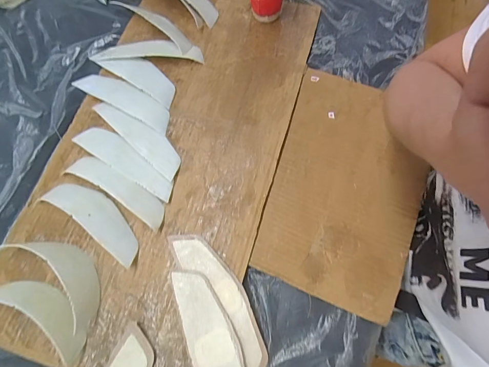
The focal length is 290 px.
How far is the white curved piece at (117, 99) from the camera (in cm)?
41.7
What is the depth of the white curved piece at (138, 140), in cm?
39.2
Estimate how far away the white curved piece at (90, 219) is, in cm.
34.7
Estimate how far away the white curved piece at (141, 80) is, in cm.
43.2
